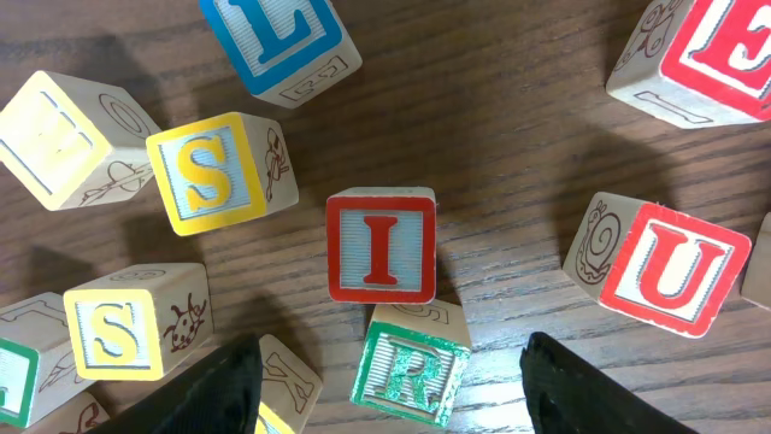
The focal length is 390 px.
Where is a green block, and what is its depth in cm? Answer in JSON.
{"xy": [413, 363], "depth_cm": 11.2}
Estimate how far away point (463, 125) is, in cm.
13.0
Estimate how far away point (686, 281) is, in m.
0.101
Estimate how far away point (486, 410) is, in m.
0.144
